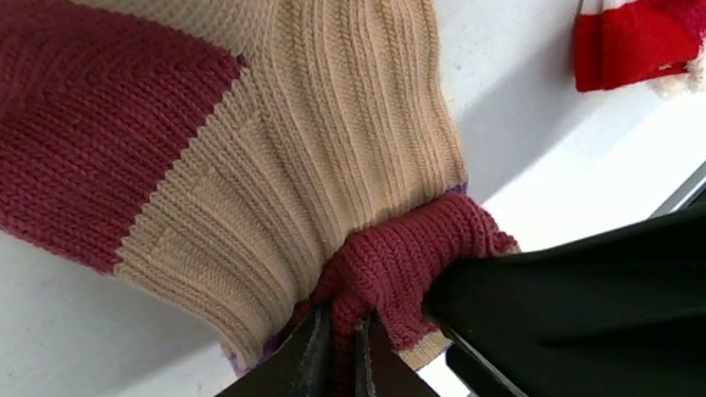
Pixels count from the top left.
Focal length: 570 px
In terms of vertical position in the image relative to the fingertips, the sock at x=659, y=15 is further up.
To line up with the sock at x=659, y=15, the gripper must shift right.
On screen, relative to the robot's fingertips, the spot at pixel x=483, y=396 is lower.
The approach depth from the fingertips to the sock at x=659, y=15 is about 8.2 centimeters.
